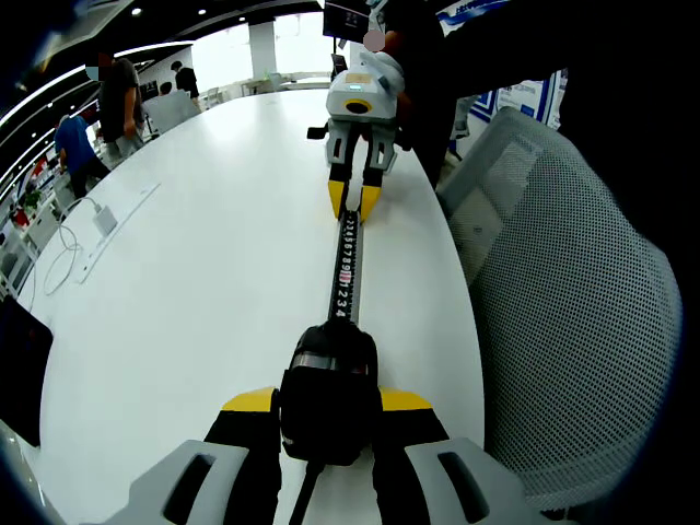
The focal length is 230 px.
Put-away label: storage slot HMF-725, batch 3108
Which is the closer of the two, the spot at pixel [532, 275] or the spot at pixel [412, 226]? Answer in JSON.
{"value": "spot at pixel [532, 275]"}
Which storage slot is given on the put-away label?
HMF-725
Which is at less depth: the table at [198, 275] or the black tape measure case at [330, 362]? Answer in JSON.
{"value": "black tape measure case"}
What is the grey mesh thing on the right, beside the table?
A mesh-backed chair
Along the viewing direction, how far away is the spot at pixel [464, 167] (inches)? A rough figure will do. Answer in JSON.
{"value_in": 12}
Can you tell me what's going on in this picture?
Over a white table in an office-like room, a gripper holds a black tape measure while another gripper with yellow tips holds the end of its pulled-out blade.
